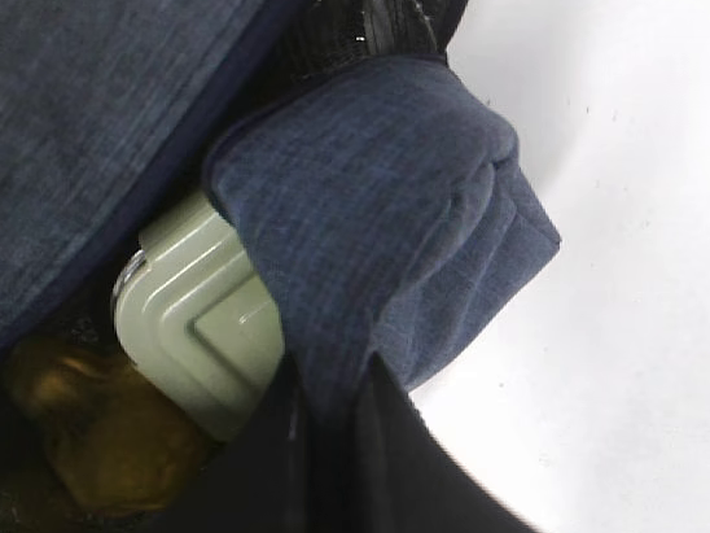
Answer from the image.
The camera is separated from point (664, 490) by 32.8 cm.
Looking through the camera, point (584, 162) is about 33.6 cm away.
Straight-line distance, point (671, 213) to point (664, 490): 14.0 cm.
